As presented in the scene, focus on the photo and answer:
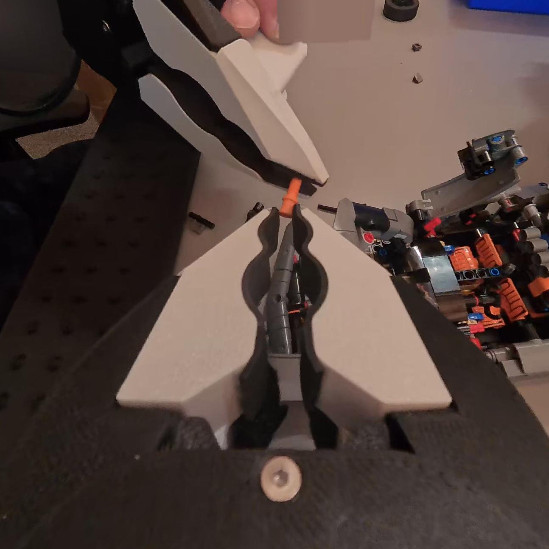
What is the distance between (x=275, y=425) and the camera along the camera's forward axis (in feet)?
0.693

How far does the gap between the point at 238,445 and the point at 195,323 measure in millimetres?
152

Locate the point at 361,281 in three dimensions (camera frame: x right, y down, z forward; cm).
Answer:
(2.4, 0.1, 9.2)

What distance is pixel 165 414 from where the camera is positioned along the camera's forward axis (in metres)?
0.065

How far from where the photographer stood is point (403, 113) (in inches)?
12.86

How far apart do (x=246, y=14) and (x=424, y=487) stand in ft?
0.518

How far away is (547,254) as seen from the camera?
0.183m

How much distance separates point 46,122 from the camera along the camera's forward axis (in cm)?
47.9

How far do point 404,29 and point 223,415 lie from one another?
49.5 cm

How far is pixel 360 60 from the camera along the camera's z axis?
0.370 meters

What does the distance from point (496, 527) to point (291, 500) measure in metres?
0.027

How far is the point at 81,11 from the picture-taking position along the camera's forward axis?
141 millimetres

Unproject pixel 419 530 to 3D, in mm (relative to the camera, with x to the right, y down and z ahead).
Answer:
(19, 33, 47)

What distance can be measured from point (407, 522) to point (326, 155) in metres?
0.299

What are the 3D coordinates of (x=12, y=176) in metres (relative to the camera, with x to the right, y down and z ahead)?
(-0.308, -0.118, 0.404)

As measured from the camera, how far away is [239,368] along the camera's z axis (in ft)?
0.235

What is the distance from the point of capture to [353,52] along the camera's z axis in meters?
0.376
